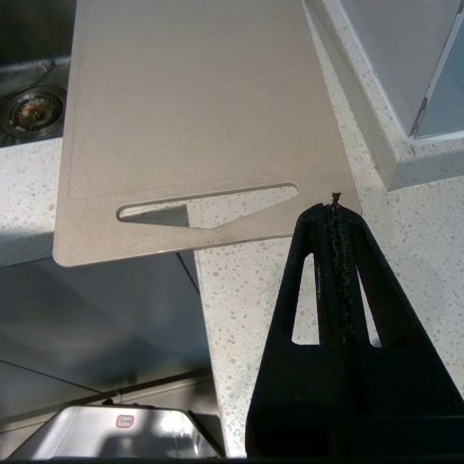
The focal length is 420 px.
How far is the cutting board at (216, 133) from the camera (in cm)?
36.7
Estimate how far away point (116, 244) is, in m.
0.307
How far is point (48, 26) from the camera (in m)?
0.667
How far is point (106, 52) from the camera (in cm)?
41.6
